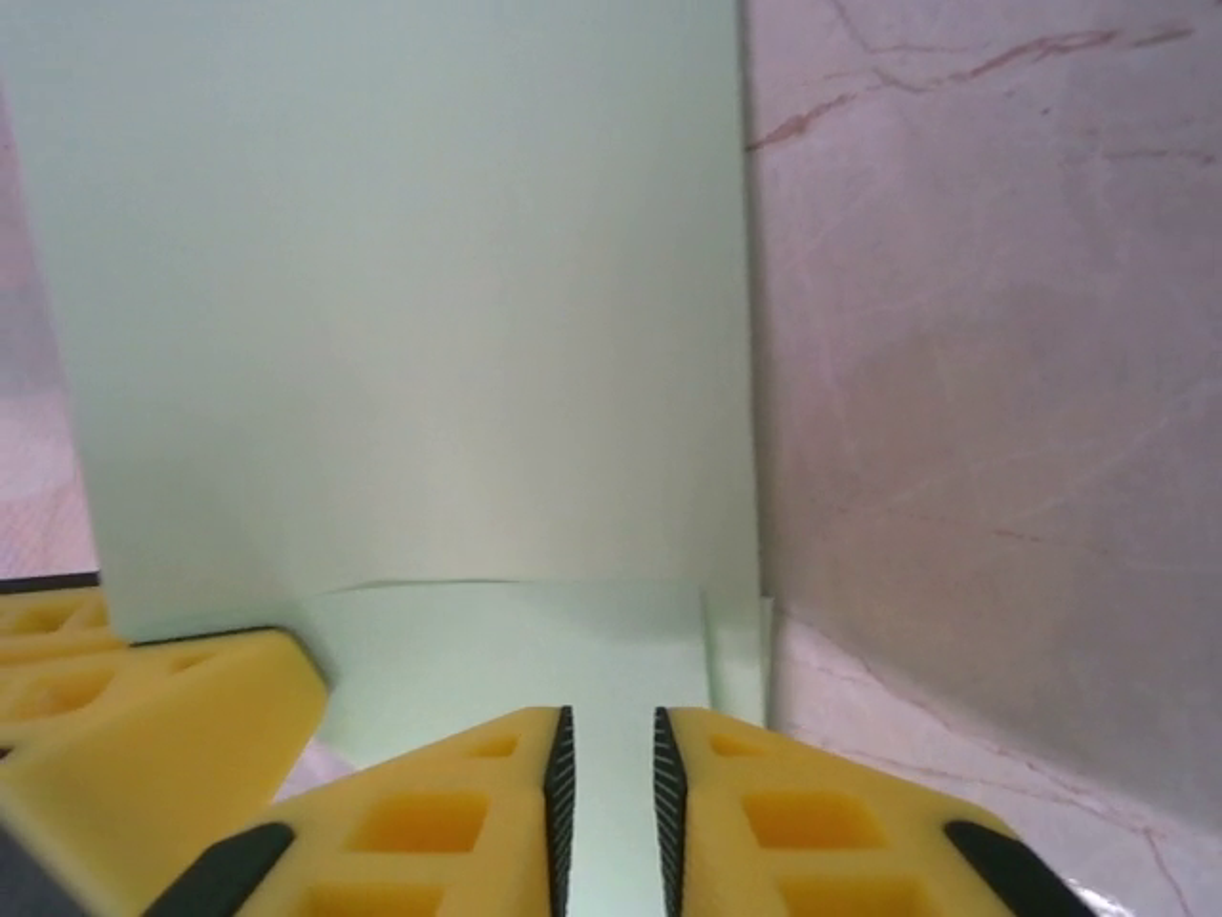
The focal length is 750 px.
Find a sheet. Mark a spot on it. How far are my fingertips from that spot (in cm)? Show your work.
Where the fingertips would meet: pixel (614, 744), depth: about 9.3 cm
Sheet: pixel (401, 306), depth: about 9.9 cm
Ahead = object depth - fingertip depth = 9.9 - 9.3 = 0.6 cm
Right of the fingertips: about -2.8 cm
Down from the fingertips: about -5.6 cm
Total distance = sqrt(ahead^2 + right^2 + down^2) = sqrt(0.6^2 + (-2.8)^2 + (-5.6)^2) = 6.3 cm
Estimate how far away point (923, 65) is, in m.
0.073
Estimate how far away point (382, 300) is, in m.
0.099
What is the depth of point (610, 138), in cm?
8.8
